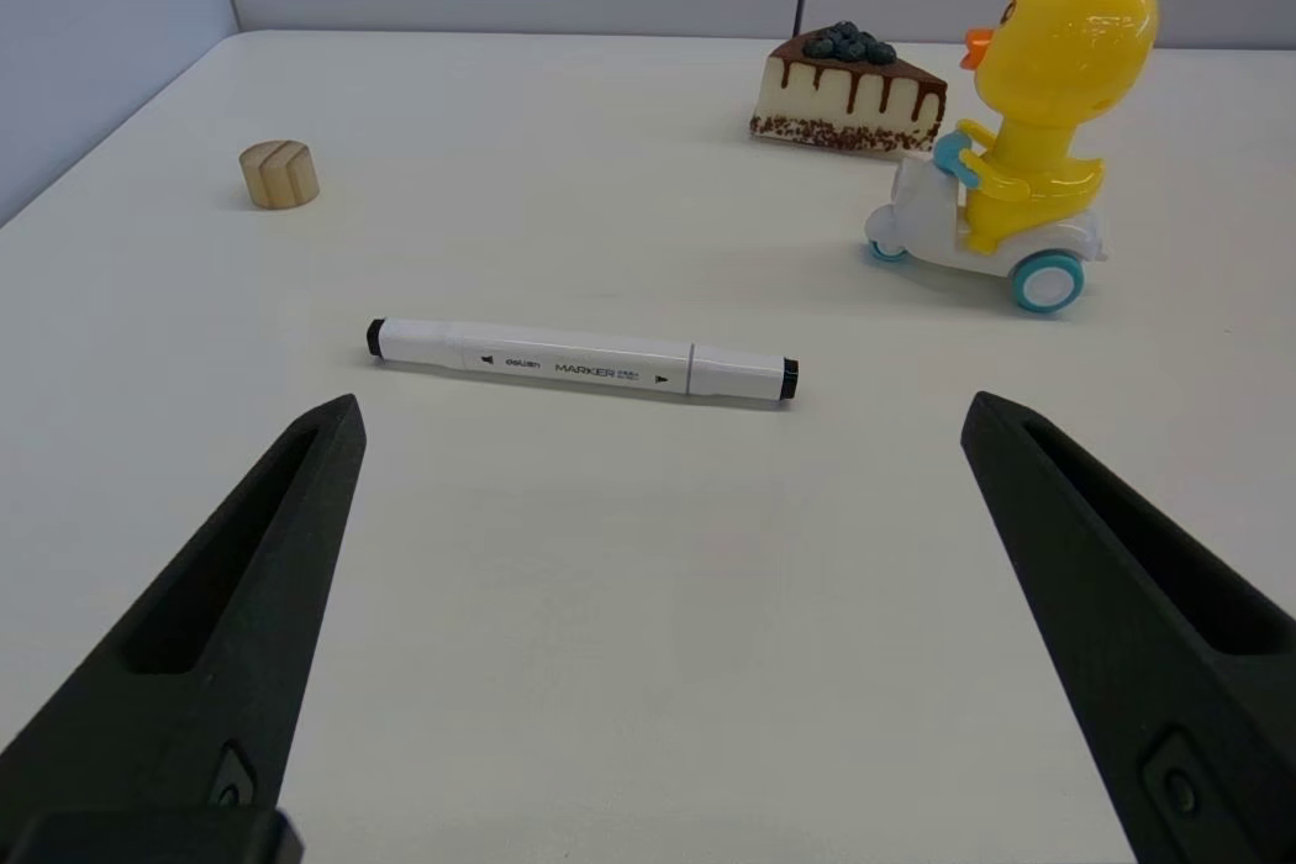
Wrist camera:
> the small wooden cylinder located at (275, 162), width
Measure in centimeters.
3.2
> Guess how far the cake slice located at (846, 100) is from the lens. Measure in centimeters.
40.9
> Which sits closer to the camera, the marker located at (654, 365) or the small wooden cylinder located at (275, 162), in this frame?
marker
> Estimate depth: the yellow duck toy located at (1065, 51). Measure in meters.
0.264
